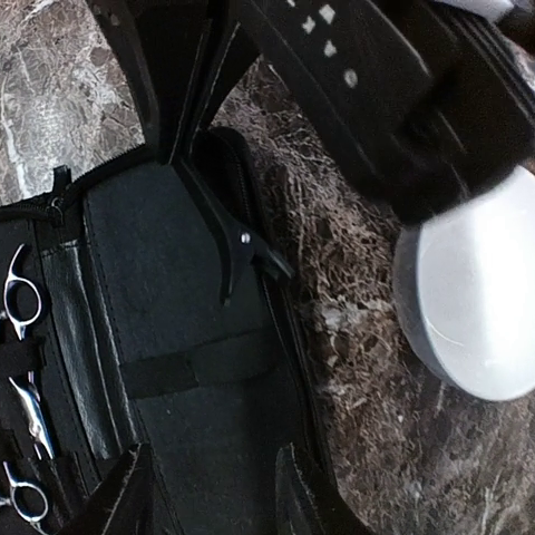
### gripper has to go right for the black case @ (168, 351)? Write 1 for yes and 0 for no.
0

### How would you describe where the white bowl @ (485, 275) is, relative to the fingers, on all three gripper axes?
12.0cm to the right, 2.3cm up, 6.4cm forward

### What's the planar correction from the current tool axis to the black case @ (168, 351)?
2.2cm to the left, 2.5cm down

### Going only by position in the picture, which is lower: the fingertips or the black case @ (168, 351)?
the fingertips

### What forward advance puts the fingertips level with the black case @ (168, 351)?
8.2cm

